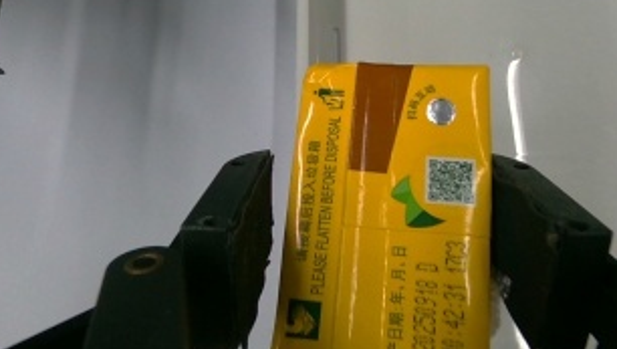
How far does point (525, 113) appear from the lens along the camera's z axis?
0.650ft

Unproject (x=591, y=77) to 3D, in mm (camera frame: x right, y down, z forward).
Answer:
(135, -46, 198)

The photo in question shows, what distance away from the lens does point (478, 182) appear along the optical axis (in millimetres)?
77

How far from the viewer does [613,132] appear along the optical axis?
191mm

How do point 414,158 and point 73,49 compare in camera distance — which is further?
point 73,49

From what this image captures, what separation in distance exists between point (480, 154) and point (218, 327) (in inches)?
2.20

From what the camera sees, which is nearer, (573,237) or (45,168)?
(573,237)

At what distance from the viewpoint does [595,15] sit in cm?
20.5

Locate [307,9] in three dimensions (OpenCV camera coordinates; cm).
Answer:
(0.0, -6.9, 18.0)

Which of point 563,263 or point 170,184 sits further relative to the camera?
point 170,184

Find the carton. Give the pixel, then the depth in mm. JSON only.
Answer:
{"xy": [388, 233], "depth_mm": 85}

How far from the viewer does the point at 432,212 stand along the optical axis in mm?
85

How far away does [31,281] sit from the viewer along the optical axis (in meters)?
0.207

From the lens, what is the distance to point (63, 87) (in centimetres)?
22.9

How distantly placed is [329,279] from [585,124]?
170mm

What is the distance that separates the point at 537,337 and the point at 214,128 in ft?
0.569

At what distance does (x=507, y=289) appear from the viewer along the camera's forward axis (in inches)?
3.16

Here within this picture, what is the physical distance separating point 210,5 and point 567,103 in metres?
0.186
